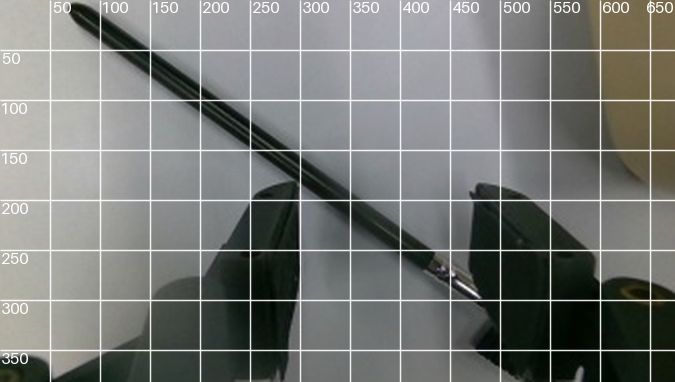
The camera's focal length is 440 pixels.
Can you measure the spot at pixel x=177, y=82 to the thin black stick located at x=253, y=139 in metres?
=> 0.025
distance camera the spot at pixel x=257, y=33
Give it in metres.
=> 0.117
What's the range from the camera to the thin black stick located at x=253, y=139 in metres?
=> 0.116
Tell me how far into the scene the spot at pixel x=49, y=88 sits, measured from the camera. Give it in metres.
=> 0.120
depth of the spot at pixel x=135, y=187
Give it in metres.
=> 0.121
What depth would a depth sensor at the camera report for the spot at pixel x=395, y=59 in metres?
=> 0.116
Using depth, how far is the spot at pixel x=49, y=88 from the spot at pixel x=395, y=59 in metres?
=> 0.093
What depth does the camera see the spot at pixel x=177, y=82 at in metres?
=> 0.116
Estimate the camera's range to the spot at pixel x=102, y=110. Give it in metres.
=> 0.120
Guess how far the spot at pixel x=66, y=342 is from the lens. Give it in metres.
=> 0.125
